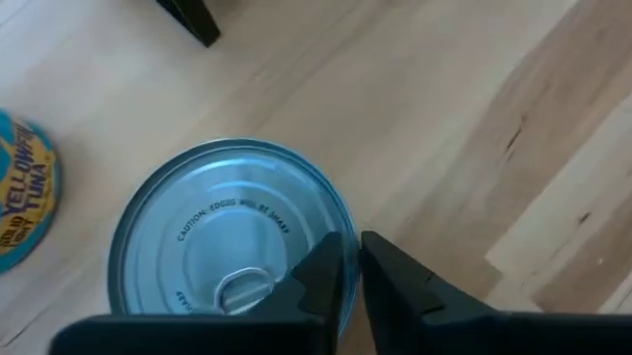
### how do i move the hand so it points straight at the silver-lidded tin at (232, 211), left/right and up/down
41 mm to the left, then 9 mm up

### Tell me the distance from the viewpoint to the blue-labelled tin at (25, 182).
134 mm

### depth of the silver-lidded tin at (232, 211)
115 mm

### what's the in-plane offset to the blue-labelled tin at (25, 182) from the tool tip's line
131 mm to the left, then 13 mm up

